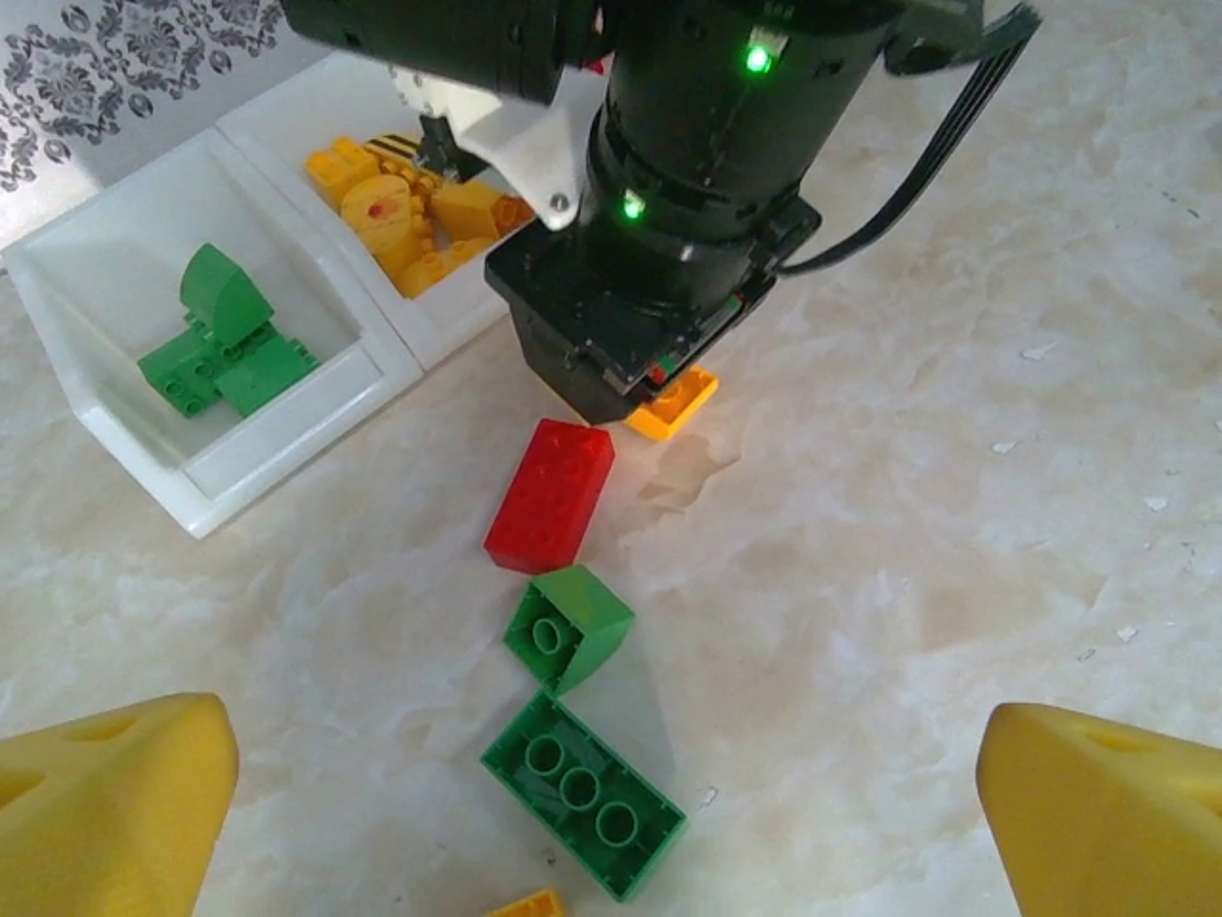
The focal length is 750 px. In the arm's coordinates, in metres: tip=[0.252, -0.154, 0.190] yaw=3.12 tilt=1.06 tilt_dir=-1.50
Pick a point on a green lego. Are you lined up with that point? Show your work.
Green lego: pixel (608, 816)
Going straight down, the gripper lands at: (688, 883)
Offset right in the image ~ -0.023 m
Offset up in the image ~ 0.017 m
Image right, in the arm's axes = (cos(yaw), sin(yaw)) = (cos(3.12), sin(3.12)) = (-1.000, 0.022)
Image up, in the arm's axes = (-sin(yaw), cos(yaw)) = (-0.022, -1.000)
Move = offset right * image right + offset up * image up = -0.023 * (-1.000, 0.022) + 0.017 * (-0.022, -1.000) = (0.023, -0.018) m
Goal = tip + move = (0.252, -0.154) + (0.023, -0.018) = (0.275, -0.172) m
Distance to move = sqrt(0.023**2 + (-0.018)**2) = 0.029 m
Lined up (within 0.02 m)? 0.029 >= 0.02, so no
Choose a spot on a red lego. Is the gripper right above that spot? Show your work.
Red lego: pixel (537, 533)
Going straight down, the gripper lands at: (688, 883)
Offset right in the image ~ -0.051 m
Offset up in the image ~ 0.119 m
Image right, in the arm's axes = (cos(yaw), sin(yaw)) = (cos(3.12), sin(3.12)) = (-1.000, 0.022)
Image up, in the arm's axes = (-sin(yaw), cos(yaw)) = (-0.022, -1.000)
Move = offset right * image right + offset up * image up = -0.051 * (-1.000, 0.022) + 0.119 * (-0.022, -1.000) = (0.048, -0.120) m
Goal = tip + move = (0.252, -0.154) + (0.048, -0.120) = (0.300, -0.274) m
Distance to move = sqrt(0.048**2 + (-0.120)**2) = 0.129 m
Lined up (within 0.02 m)? 0.129 >= 0.02, so no
